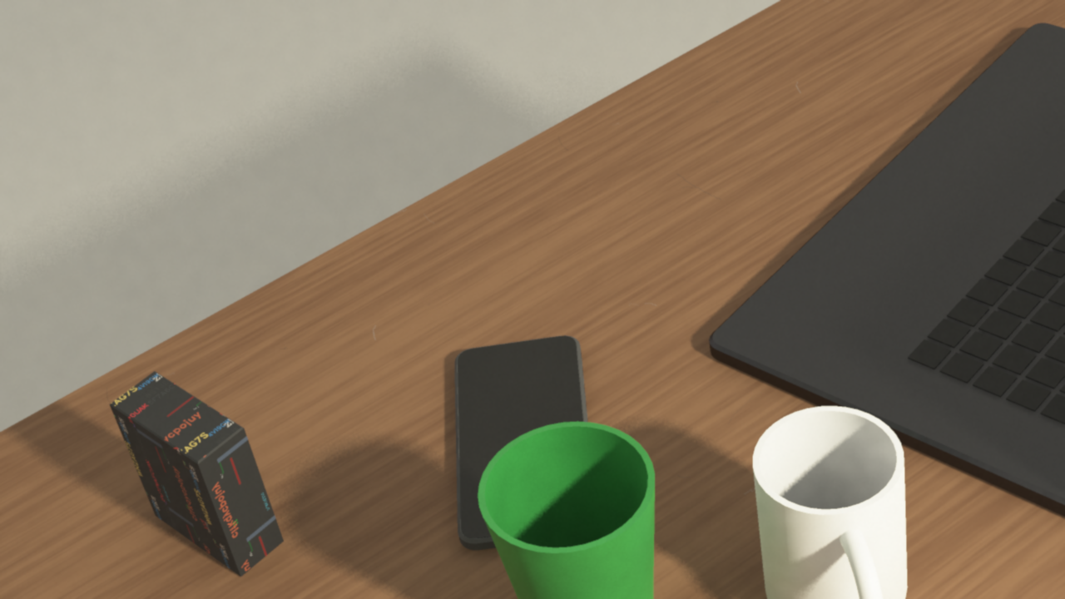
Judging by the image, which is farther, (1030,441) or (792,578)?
(1030,441)

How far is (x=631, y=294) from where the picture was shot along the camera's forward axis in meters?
1.04

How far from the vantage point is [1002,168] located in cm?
106.1

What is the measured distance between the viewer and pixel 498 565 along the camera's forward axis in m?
0.91

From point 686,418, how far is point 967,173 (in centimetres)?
23.8

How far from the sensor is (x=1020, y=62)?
113.6 centimetres

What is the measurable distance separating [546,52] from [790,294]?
1439mm

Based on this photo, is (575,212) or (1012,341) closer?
(1012,341)

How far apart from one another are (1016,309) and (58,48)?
1.90m

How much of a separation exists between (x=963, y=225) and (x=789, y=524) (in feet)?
0.97

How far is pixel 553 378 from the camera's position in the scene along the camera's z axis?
38.96 inches

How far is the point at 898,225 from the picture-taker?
1.04 meters

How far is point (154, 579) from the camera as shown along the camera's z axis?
93.3 centimetres

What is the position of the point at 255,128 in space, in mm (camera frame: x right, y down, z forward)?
(-355, -220, 2372)

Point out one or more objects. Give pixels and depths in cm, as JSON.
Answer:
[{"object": "box", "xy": [198, 472], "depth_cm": 87.8}]

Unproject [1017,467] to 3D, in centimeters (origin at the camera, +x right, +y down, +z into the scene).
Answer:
(23.3, 8.1, 88.8)

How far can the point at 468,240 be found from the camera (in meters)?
1.10

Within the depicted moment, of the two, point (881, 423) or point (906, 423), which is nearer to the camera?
point (881, 423)
